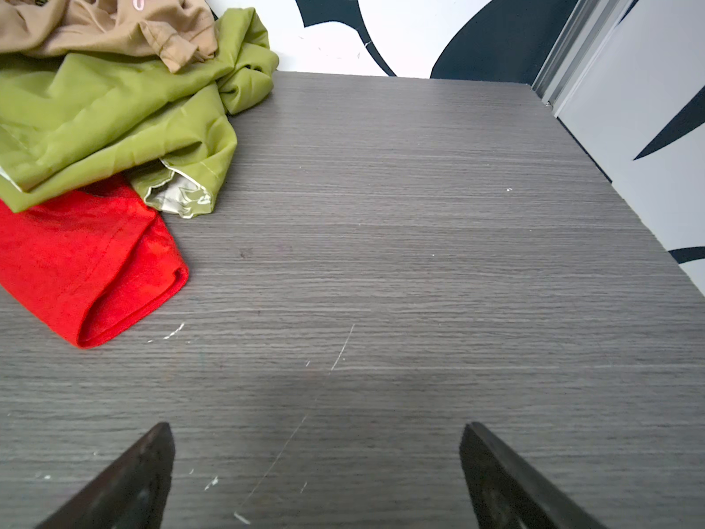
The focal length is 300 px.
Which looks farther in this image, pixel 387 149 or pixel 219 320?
pixel 387 149

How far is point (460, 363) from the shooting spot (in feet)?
0.551

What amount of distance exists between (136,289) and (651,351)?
0.300m

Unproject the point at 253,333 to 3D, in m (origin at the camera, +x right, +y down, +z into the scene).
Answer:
(-0.056, 0.036, 0.159)

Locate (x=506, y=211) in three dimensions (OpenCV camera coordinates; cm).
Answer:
(12.1, -3.9, 25.1)

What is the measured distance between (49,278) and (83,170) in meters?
0.063

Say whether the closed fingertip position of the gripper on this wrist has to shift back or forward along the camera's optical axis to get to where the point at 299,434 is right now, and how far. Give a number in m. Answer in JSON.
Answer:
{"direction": "forward", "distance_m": 0.041}

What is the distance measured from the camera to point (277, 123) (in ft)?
0.919

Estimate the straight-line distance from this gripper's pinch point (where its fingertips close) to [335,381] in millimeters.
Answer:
58

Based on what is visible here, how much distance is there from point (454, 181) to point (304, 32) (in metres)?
0.252

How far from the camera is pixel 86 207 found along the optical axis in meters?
0.181

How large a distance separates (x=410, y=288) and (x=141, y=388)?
15.6cm

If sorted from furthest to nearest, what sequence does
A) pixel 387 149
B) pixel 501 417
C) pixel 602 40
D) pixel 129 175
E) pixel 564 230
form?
pixel 602 40, pixel 387 149, pixel 564 230, pixel 129 175, pixel 501 417

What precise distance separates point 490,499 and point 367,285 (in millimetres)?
117

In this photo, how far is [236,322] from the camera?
0.161 metres

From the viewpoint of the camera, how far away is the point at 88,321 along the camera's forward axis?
142 millimetres

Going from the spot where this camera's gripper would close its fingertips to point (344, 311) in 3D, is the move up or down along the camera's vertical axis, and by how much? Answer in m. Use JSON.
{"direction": "up", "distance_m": 0.025}

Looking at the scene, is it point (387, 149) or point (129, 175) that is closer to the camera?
point (129, 175)

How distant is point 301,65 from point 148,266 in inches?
12.54

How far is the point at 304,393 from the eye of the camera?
0.146m

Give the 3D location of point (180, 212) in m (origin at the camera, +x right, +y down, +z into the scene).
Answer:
(-0.119, -0.034, 0.193)

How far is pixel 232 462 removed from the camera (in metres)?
0.125

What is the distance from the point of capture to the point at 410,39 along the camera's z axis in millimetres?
368

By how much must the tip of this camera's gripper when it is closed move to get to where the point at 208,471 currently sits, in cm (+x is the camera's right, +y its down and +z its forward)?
(-5.1, 3.2, 2.8)

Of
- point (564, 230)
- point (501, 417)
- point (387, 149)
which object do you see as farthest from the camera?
point (387, 149)

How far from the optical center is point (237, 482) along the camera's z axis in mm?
121
